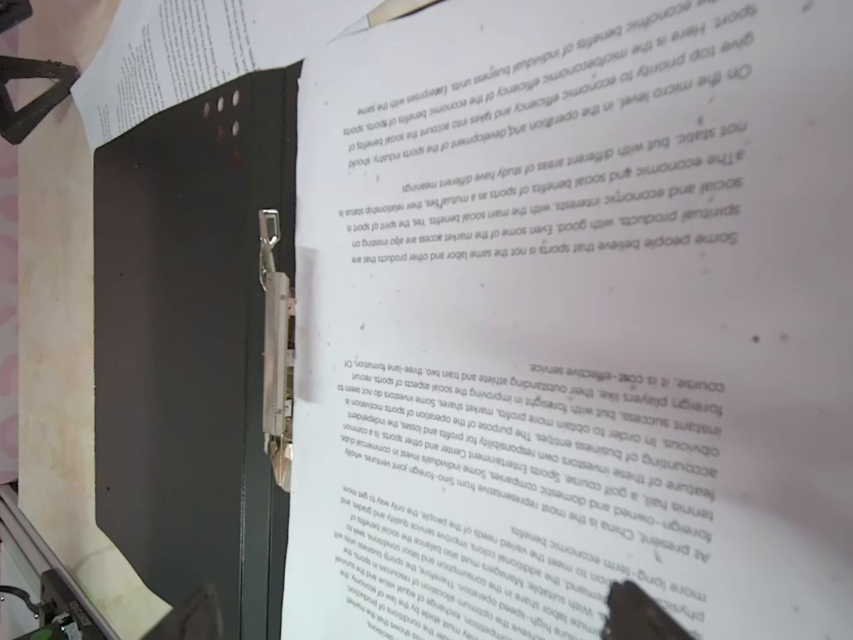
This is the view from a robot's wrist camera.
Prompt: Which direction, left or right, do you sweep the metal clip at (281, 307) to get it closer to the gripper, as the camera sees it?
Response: right

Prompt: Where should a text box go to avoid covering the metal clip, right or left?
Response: right

